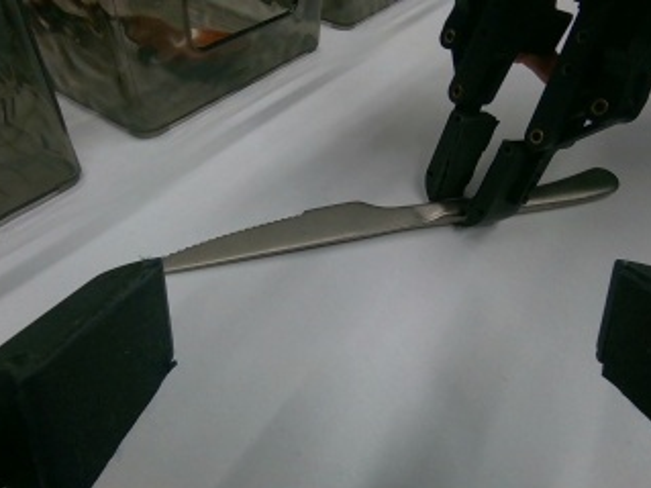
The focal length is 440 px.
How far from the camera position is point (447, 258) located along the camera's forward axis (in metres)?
0.181

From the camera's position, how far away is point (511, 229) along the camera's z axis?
197 mm

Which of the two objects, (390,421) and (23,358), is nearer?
(23,358)

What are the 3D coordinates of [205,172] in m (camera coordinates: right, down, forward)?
(-0.055, -0.033, 0.204)

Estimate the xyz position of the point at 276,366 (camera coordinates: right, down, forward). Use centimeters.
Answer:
(-1.6, 3.9, 14.3)

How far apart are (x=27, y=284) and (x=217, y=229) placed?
0.067 meters

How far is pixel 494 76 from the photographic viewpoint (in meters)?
0.173

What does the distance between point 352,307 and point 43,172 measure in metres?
0.131

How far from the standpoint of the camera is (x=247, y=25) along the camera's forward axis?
235mm

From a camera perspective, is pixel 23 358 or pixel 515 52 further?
pixel 515 52

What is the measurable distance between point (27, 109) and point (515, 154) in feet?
0.577

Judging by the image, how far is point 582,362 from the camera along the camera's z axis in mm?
153

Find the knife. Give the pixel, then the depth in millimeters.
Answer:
[321, 225], 185 millimeters

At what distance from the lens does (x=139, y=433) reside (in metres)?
0.126

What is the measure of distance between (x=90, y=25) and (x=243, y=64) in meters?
0.082

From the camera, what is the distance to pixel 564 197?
0.210 metres

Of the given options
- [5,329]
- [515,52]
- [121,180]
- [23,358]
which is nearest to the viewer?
[23,358]

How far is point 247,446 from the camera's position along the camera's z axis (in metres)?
0.126
